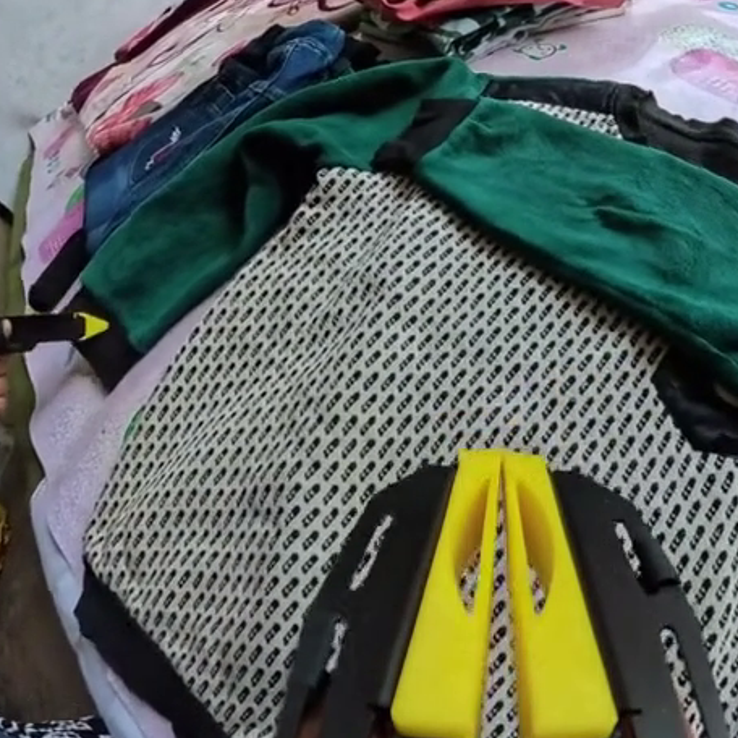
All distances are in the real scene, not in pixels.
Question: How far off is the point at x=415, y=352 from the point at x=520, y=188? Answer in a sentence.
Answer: The distance separating the point at x=520, y=188 and the point at x=415, y=352 is roughly 21.2 centimetres.

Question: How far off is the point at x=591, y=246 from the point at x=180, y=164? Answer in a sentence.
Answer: The distance separating the point at x=180, y=164 and the point at x=591, y=246 is roughly 52.9 centimetres.

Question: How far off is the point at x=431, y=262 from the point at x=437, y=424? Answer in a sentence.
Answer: The distance separating the point at x=437, y=424 and the point at x=431, y=262 is roughly 15.8 centimetres.

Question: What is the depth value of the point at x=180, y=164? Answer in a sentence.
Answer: The camera sees the point at x=180, y=164 at a depth of 58.3 centimetres.

